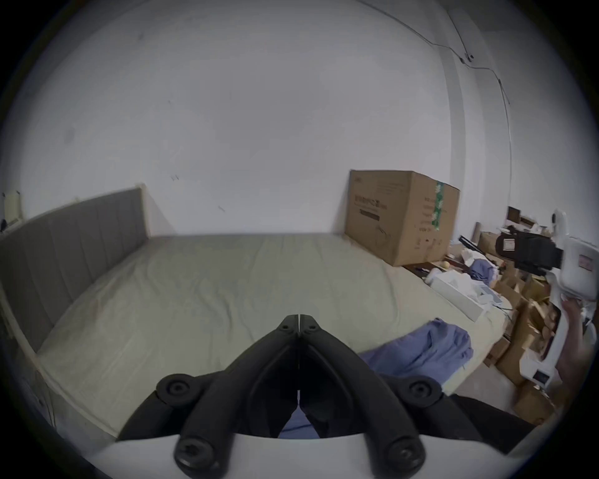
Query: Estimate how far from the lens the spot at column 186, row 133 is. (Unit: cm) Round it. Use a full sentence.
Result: The distance between the lens and the spot at column 186, row 133 is 88 centimeters.
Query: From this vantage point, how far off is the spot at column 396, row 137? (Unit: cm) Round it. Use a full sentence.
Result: The spot at column 396, row 137 is at a depth of 124 centimeters.
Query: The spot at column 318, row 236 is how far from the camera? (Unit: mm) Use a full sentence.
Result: The z-distance from the camera to the spot at column 318, row 236 is 1240 millimeters.
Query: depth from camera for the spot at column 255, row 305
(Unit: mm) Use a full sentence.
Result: Relative to the camera, the spot at column 255, row 305 sits at a depth of 511 millimeters.
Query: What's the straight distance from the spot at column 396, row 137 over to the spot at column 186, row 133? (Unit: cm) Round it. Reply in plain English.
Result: Straight-line distance, the spot at column 396, row 137 to the spot at column 186, row 133: 166 centimeters.
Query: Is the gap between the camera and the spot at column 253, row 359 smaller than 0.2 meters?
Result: Yes
